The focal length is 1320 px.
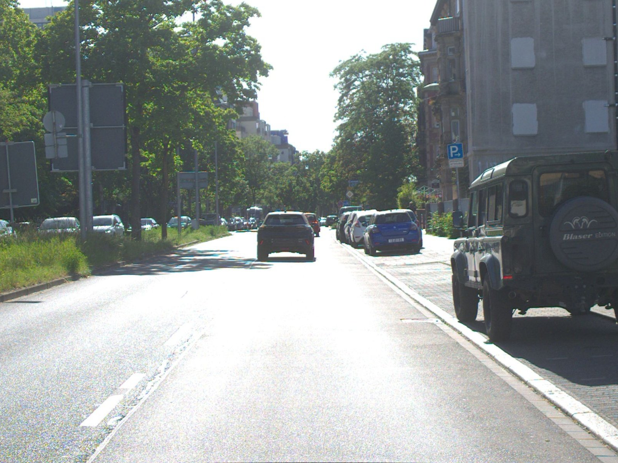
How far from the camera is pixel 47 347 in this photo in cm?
1478

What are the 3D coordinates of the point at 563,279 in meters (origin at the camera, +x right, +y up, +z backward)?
(2.70, -0.50, -14.04)

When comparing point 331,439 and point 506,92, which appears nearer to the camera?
point 331,439

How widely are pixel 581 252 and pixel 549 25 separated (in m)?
60.7

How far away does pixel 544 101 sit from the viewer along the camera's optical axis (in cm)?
7260

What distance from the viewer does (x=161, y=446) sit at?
8.43m

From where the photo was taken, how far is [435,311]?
20.0 meters

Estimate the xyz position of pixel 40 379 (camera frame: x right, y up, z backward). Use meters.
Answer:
(-2.44, -1.33, -12.01)

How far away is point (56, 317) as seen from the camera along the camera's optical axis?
18.7m

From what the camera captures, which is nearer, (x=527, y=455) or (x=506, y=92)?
(x=527, y=455)

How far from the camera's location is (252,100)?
49012 mm

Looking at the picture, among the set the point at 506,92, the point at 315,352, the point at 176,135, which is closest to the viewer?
the point at 315,352

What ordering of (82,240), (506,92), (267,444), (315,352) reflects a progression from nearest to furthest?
(267,444)
(315,352)
(82,240)
(506,92)

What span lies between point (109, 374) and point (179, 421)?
2.99m

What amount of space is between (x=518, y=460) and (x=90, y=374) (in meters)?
5.31

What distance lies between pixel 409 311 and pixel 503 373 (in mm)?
7535

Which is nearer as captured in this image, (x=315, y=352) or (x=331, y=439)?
(x=331, y=439)

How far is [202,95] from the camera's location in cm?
5124

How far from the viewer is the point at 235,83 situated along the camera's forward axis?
161ft

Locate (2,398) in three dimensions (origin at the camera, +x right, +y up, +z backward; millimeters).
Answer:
(-2514, -1361, -10872)

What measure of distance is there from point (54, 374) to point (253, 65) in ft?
117

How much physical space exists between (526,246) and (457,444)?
5.75 m

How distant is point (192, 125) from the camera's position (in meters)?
60.8
